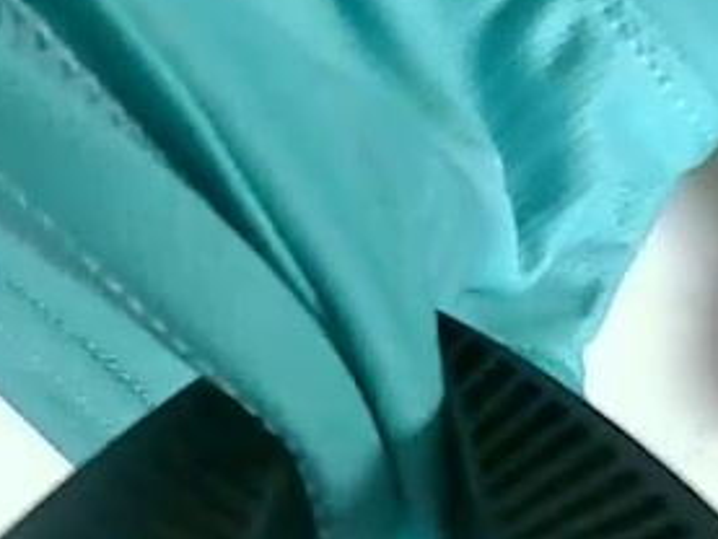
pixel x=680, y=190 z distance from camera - 0.191 meters
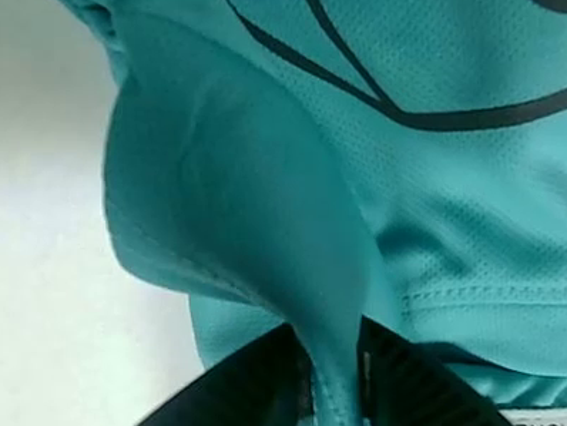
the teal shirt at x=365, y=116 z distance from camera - 0.140 meters
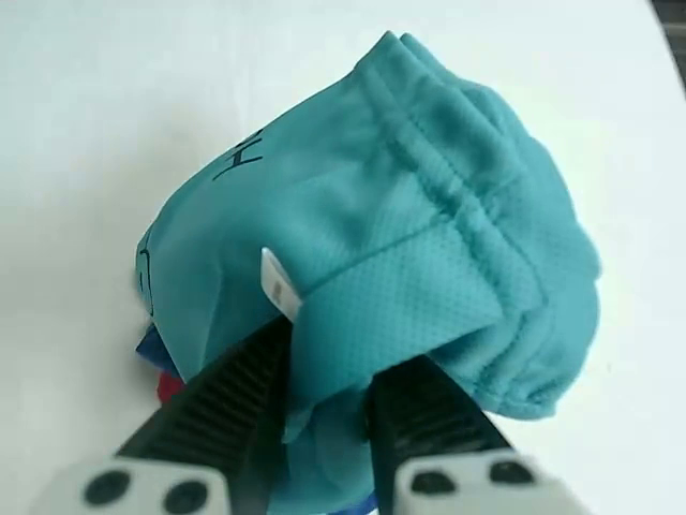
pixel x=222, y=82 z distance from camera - 0.349 meters
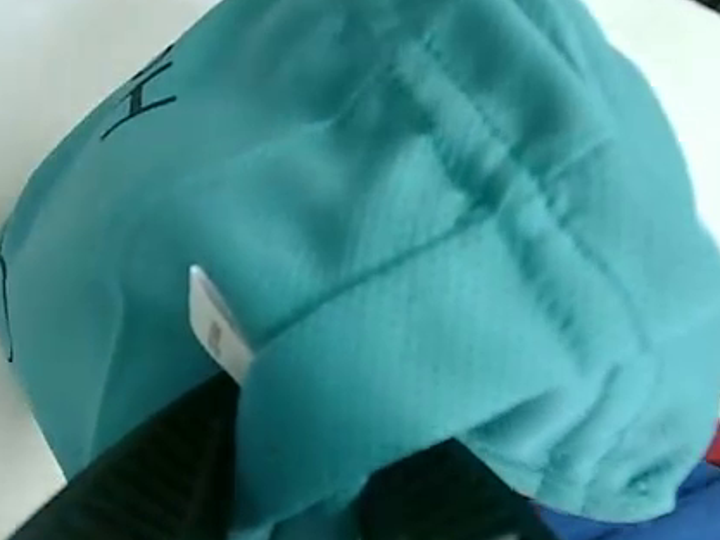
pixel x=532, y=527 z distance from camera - 0.094 meters
